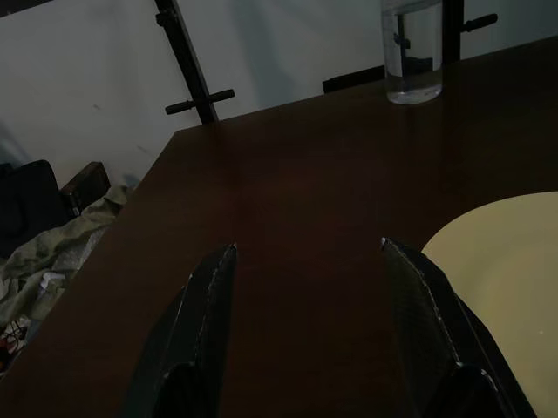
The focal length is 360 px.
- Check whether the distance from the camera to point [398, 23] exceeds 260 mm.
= yes
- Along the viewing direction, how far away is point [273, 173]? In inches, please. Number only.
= 16.9
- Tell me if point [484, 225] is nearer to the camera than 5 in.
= no
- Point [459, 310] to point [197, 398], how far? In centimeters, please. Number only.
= 5.6
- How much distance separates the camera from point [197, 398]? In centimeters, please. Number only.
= 7.0
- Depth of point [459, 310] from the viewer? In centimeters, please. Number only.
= 7.5
